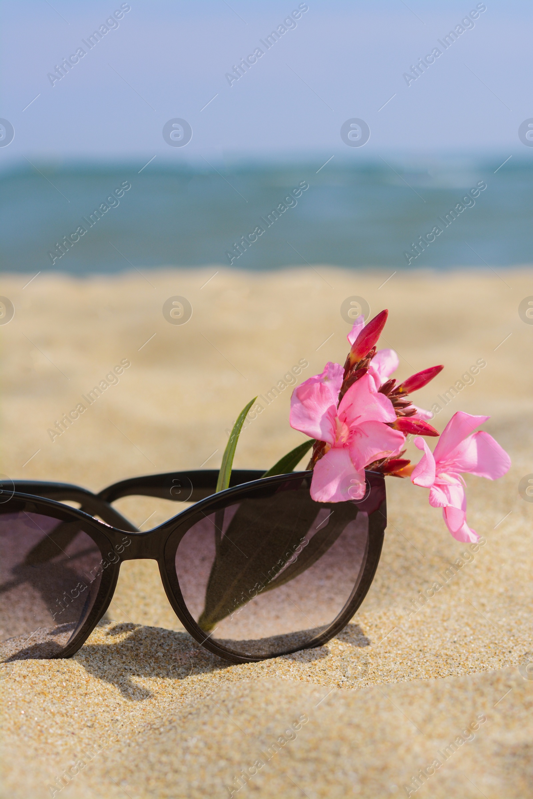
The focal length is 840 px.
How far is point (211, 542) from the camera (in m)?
0.262
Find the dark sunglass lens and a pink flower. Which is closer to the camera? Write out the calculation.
Dark sunglass lens: pixel (272, 569), depth ~ 26.8 cm
Pink flower: pixel (344, 430), depth ~ 23.0 cm
Depths: 23.0 < 26.8
Closer to the camera: pink flower
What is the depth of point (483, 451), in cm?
24.5
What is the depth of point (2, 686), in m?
0.235
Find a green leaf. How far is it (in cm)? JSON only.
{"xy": [232, 450], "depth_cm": 26.7}
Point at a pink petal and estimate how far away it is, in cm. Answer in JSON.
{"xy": [317, 403], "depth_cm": 22.7}
